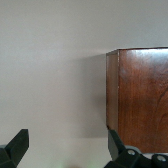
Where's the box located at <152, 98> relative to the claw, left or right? right
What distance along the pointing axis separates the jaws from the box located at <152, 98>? roughly 252 millimetres
